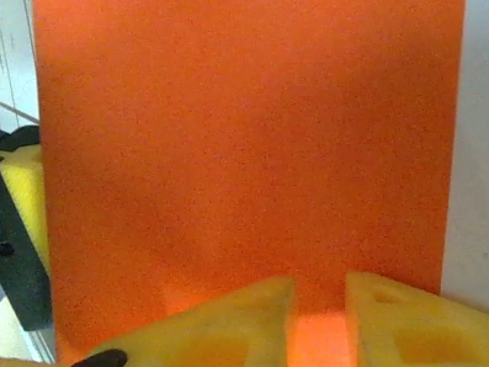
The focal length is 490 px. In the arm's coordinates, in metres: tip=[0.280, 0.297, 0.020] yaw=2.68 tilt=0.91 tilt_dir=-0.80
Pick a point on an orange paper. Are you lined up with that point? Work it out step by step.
Orange paper: at (249, 22)
Spot straight below the gripper: (331, 294)
Gap right in the image ≈ -0.018 m
Gap up in the image ≈ 0.052 m
Image right, in the arm's axes = (cos(yaw), sin(yaw)) = (cos(2.68), sin(2.68)) = (-0.895, 0.445)
Image up, in the arm's axes = (-sin(yaw), cos(yaw)) = (-0.445, -0.895)
Move = gap right × image right + gap up × image up = -0.018 × (-0.895, 0.445) + 0.052 × (-0.445, -0.895) = (-0.007, -0.055) m
Target = tip + move = (0.280, 0.297) + (-0.007, -0.055) = (0.273, 0.242) m
Distance to move = √((-0.007)² + (-0.055)²) = 0.055 m
Lined up (within 0.02 m)? 0.055 ≥ 0.02, so no
